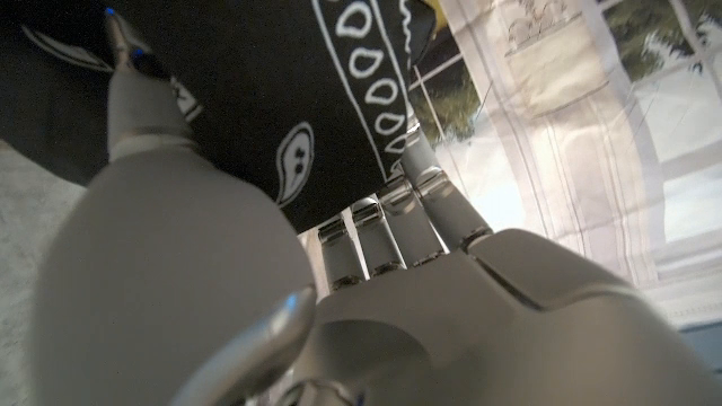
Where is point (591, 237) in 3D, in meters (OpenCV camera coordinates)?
(0.411, 0.045, 0.438)

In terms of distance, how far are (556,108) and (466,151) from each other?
0.143 meters

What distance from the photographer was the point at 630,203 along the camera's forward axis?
40.6 centimetres

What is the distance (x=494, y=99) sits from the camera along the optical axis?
1.385ft

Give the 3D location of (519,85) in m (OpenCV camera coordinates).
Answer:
(0.268, -0.187, 0.412)

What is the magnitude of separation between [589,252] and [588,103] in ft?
0.772

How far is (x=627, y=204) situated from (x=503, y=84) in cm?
26.9

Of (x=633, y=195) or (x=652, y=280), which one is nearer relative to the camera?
(x=633, y=195)

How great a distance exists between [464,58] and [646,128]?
285 mm

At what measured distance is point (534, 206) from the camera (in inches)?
17.19

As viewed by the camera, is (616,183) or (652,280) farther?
(652,280)

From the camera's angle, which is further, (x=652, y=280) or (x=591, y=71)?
(x=652, y=280)

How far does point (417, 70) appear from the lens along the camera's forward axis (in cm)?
46.1

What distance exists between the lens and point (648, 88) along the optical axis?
37.1cm

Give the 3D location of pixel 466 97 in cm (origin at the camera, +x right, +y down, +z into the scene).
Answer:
(19.1, -17.7, 43.3)

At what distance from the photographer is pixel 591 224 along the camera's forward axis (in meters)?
0.430

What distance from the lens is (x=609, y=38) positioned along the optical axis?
1.241 ft

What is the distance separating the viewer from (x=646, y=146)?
1.248ft

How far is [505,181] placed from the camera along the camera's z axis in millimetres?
432

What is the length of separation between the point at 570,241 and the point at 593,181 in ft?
0.338

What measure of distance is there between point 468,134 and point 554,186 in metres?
0.162
